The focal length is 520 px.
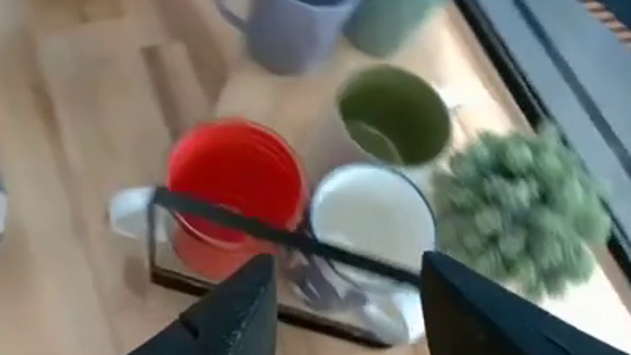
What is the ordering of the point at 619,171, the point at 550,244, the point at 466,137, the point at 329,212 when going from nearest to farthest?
1. the point at 329,212
2. the point at 550,244
3. the point at 466,137
4. the point at 619,171

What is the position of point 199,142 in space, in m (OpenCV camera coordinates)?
(-0.074, -0.022, 0.329)

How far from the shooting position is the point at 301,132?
463 mm

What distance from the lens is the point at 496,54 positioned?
0.640 metres

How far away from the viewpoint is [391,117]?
0.434 metres

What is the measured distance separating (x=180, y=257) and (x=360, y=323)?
0.483 ft

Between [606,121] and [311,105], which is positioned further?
[606,121]

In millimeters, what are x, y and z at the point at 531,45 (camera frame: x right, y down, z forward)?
(850, -521, 2046)

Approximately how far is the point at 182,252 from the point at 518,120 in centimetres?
45.1

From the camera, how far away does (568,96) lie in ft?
6.470

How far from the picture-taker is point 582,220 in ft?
1.318

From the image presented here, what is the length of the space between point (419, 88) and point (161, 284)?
0.259 meters

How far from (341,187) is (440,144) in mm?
105

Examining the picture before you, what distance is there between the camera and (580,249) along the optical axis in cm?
40.2

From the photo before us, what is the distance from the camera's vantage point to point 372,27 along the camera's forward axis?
19.39 inches

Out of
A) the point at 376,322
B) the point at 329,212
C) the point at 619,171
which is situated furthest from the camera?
the point at 619,171

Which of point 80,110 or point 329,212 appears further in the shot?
point 80,110

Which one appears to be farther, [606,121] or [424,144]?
[606,121]

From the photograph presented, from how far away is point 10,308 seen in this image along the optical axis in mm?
373

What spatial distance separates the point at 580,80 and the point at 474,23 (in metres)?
1.624

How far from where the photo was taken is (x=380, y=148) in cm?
43.6

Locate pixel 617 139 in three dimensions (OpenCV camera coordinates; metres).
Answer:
(1.129, -0.143, 1.940)

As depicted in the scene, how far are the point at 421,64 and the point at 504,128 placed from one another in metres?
0.136
